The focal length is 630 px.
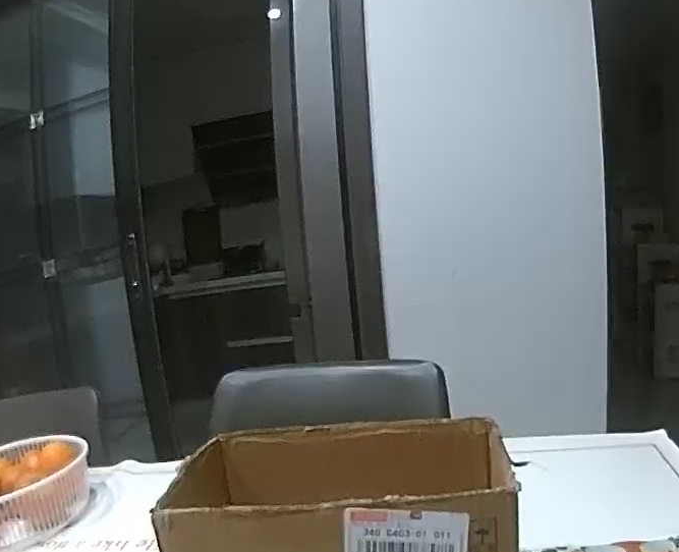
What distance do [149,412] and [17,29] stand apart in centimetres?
142.9

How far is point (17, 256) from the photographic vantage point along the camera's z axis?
76.65 inches

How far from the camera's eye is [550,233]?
153.9 centimetres

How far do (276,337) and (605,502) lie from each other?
314.2 centimetres

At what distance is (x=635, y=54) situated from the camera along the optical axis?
3513 mm

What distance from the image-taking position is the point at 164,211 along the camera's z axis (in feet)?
13.10

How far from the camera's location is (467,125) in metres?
1.55

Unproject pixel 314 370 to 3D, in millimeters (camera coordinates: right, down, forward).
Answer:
(-37, 138, 921)

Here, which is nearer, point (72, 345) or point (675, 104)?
point (72, 345)

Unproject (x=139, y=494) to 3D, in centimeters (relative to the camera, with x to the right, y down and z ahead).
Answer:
(-27.6, 27.5, 78.0)

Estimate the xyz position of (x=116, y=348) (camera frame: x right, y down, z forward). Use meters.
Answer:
(-0.712, 0.194, 1.915)

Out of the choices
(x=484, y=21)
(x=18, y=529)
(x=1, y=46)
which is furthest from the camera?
(x=1, y=46)

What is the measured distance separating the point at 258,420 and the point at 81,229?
4.161ft

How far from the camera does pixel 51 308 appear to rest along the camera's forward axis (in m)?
1.94

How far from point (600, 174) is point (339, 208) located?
692mm

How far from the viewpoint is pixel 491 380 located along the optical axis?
1.60 meters

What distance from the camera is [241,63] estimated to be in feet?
12.24

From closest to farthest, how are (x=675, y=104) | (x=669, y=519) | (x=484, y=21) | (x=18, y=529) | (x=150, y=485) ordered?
(x=669, y=519)
(x=18, y=529)
(x=150, y=485)
(x=484, y=21)
(x=675, y=104)

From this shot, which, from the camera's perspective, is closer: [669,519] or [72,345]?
[669,519]

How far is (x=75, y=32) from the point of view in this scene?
1843 millimetres

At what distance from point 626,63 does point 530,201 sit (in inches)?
105.10

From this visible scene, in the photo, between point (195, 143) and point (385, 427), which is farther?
point (195, 143)

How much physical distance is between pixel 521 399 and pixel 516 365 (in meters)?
0.10
